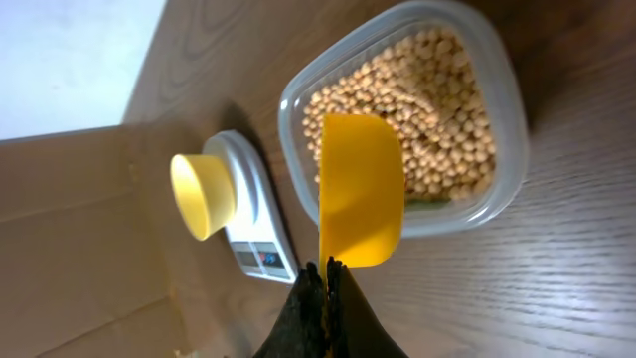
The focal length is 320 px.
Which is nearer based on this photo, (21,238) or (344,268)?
(344,268)

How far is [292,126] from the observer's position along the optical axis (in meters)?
0.25

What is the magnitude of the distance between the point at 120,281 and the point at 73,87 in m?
0.62

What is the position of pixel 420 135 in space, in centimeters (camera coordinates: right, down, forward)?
(6.3, -2.5, 19.0)

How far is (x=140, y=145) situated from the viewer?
36.53 inches

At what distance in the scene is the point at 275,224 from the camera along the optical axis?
1.347 feet

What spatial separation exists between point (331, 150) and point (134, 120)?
0.97 metres

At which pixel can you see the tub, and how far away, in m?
(497, 81), 0.132 m

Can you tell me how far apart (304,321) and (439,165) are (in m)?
0.15

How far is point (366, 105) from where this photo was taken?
21.3cm

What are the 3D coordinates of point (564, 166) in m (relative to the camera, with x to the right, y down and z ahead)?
(0.141, -0.006, 0.180)

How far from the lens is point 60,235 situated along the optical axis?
955 mm

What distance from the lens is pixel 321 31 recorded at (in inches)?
11.60

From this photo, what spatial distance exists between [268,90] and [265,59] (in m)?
0.04

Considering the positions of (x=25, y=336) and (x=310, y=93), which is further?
(x=25, y=336)

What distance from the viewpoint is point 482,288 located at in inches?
9.29

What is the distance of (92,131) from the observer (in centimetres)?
105.1

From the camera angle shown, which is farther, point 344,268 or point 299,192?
point 299,192
